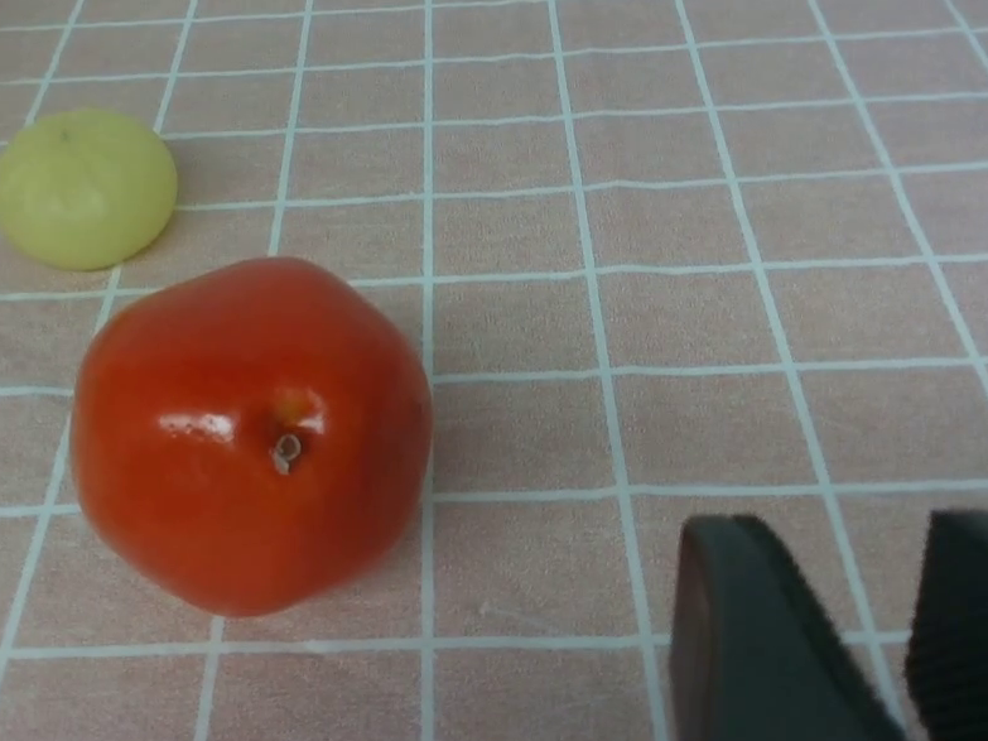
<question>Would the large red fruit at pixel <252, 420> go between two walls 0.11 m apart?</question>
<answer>yes</answer>
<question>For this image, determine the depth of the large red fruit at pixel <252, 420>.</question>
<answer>0.218 m</answer>
